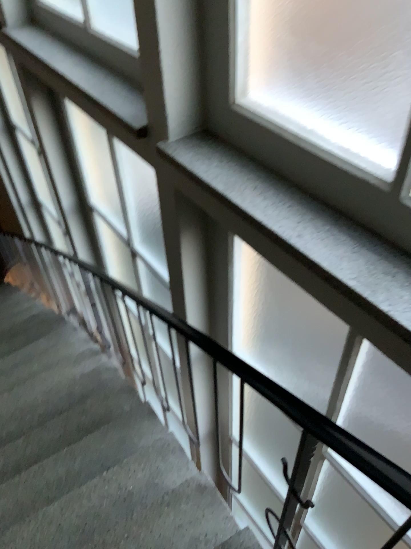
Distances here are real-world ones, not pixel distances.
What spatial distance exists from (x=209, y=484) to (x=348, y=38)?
168cm

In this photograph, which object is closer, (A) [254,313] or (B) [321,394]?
(B) [321,394]

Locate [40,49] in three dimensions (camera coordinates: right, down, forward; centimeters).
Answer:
(-82, -110, 230)

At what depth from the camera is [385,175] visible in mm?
1069

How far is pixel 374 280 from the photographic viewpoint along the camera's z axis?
40.4 inches

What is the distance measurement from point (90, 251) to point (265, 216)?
8.68 ft

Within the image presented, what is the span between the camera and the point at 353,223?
118 centimetres

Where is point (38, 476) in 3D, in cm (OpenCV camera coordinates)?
(-82, 103, 227)

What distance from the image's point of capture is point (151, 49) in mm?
1395

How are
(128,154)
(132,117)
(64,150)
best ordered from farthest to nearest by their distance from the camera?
(64,150)
(128,154)
(132,117)

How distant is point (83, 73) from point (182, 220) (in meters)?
0.83

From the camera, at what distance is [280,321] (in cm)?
182

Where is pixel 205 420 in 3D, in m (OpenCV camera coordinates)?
(0.01, 0.93, 2.81)

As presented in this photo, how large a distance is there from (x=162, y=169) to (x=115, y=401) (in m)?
1.55

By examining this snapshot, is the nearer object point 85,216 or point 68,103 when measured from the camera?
point 68,103

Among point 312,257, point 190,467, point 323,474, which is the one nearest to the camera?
point 312,257

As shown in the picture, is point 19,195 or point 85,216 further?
point 19,195

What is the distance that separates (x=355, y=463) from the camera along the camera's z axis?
771 mm

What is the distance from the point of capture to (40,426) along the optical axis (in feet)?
8.80

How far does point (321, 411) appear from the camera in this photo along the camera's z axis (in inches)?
69.5

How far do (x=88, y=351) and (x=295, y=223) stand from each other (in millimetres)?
2706

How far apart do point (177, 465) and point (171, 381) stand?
1.30 ft

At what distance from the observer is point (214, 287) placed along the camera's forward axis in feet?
7.10
